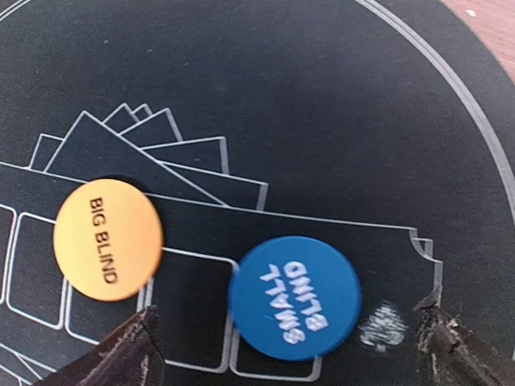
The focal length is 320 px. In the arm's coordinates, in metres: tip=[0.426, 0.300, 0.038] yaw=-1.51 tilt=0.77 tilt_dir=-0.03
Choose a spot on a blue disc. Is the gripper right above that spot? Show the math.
Blue disc: pixel (295, 289)
Going straight down, the gripper lands at: (286, 321)
Offset right in the picture ~ 0.004 m
Offset up in the picture ~ 0.012 m
Picture right, in the arm's axes = (cos(yaw), sin(yaw)) = (cos(-1.51), sin(-1.51)) = (0.061, -0.998)
Picture up, in the arm's axes = (-sin(yaw), cos(yaw)) = (0.998, 0.061)
Move = offset right * picture right + offset up * picture up = 0.004 * (0.061, -0.998) + 0.012 * (0.998, 0.061) = (0.012, -0.003) m
Target = tip + move = (0.426, 0.300) + (0.012, -0.003) = (0.438, 0.297) m
Distance to move = sqrt(0.012**2 + (-0.003)**2) = 0.012 m
Lined up (within 0.02 m)? 0.012 < 0.02, so yes
